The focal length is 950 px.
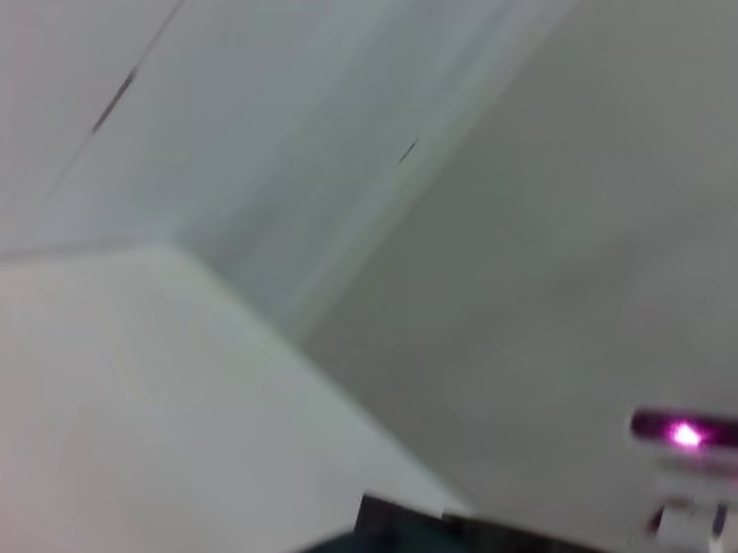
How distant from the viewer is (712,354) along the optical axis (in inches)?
62.73

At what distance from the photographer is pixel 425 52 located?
1.030m

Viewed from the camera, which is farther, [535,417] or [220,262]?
[535,417]

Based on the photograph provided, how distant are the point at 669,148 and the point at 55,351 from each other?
3.986 ft

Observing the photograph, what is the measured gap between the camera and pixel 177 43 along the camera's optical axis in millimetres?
590

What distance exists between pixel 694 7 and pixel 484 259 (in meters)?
0.527

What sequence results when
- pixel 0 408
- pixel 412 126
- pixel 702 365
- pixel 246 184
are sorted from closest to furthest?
pixel 0 408 → pixel 246 184 → pixel 412 126 → pixel 702 365

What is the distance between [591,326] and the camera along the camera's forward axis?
5.332 ft

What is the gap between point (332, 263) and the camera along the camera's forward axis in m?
1.429

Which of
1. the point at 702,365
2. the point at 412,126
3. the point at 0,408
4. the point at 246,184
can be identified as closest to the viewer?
the point at 0,408

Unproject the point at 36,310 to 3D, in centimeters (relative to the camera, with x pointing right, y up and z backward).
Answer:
(-21.6, -2.3, -62.8)

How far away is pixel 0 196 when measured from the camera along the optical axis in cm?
55.5

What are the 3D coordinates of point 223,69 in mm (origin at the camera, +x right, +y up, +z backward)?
(-101, 144, -667)

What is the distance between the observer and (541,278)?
1.632 m

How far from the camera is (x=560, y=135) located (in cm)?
160.0

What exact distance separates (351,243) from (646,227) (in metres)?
0.514

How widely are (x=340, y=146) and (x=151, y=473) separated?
1.745 feet

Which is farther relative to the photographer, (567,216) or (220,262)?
(567,216)

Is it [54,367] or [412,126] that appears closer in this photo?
[54,367]

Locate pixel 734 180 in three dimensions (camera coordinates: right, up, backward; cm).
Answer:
(59.5, 15.6, -155.7)

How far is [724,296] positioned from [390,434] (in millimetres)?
620

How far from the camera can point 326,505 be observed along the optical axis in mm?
678

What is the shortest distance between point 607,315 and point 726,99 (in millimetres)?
399
